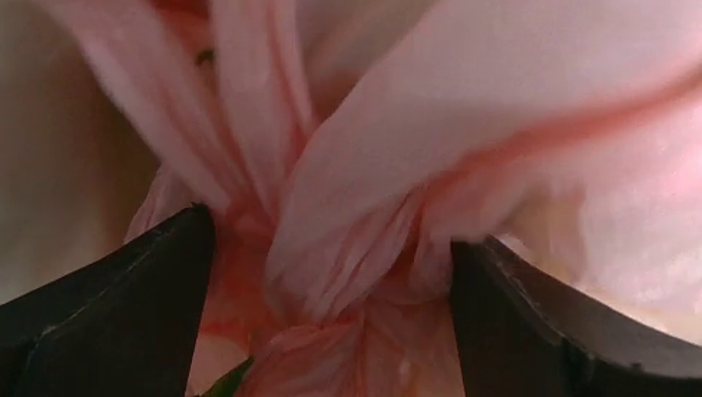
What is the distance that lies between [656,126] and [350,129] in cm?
6.6

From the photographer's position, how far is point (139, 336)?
0.104 metres

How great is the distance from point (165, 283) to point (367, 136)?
48mm

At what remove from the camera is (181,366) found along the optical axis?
0.128 meters

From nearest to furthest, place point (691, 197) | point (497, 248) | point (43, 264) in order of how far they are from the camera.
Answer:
1. point (497, 248)
2. point (691, 197)
3. point (43, 264)

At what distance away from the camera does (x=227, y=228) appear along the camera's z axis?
0.449 feet

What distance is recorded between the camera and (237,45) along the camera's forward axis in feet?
0.420

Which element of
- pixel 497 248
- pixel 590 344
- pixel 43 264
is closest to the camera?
pixel 590 344

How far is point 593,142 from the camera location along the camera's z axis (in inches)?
5.16

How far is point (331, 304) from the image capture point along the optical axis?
0.130m

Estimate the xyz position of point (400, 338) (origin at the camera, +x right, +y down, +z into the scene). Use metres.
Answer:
(0.011, 0.030, 0.138)

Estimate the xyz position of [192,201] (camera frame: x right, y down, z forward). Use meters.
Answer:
(-0.035, 0.000, 0.139)

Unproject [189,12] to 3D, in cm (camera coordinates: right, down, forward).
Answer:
(-3.8, -4.4, 14.3)

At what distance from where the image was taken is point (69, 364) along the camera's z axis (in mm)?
78

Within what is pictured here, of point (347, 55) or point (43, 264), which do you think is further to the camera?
point (43, 264)

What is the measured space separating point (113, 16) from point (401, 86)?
0.062 meters

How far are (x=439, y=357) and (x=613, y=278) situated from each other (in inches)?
1.67

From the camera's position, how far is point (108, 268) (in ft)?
0.342

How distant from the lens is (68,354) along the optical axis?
3.09 inches

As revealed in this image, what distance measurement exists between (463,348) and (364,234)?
0.031 m

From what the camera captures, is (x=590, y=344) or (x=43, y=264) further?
(x=43, y=264)

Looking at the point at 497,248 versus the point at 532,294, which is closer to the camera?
the point at 532,294
